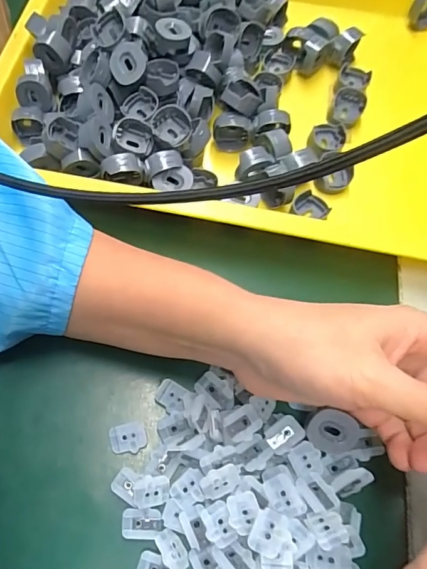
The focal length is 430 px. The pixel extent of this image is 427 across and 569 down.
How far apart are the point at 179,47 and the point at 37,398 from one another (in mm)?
270

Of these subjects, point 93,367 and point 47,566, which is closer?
point 47,566

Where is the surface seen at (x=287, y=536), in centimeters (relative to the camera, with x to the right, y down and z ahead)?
(3.6, 12.6, 20.6)

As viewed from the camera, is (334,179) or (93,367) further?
(334,179)

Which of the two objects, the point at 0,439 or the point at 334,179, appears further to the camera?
the point at 334,179

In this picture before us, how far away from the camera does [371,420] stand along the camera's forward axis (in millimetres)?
238

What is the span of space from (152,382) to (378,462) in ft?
0.458

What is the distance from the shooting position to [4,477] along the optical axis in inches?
8.68

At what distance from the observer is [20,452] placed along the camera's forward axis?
0.229 meters

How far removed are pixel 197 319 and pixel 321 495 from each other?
118mm

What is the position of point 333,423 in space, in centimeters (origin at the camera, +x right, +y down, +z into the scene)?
(6.4, 7.9, 24.1)

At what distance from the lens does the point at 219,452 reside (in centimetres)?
22.6

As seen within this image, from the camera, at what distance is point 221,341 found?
0.213 m

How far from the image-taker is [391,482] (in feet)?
0.824

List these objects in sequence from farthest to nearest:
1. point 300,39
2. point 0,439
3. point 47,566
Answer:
point 300,39 > point 0,439 > point 47,566

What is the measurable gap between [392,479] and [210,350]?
5.26 inches

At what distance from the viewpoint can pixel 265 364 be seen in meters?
0.202

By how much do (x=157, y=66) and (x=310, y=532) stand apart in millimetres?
328

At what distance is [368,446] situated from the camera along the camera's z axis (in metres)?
0.255

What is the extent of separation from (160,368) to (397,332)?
0.132m

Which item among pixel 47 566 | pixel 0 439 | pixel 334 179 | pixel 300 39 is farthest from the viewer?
pixel 300 39

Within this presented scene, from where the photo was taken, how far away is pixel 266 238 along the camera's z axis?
324 millimetres

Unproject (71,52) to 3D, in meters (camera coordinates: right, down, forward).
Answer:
(-0.113, -0.177, 0.342)
